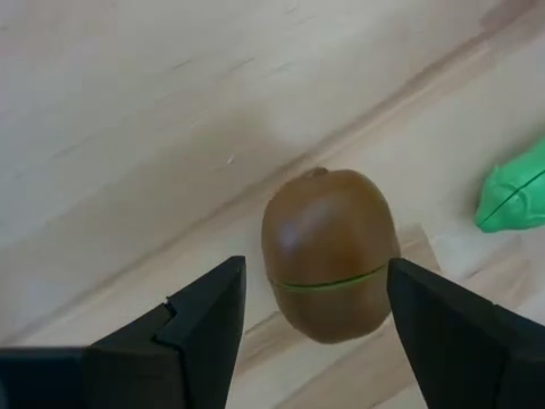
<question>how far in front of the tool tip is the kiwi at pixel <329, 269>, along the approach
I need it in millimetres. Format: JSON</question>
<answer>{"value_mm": 23}</answer>
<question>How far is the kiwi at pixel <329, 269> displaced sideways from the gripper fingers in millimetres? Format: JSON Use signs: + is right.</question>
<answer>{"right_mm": 6}</answer>
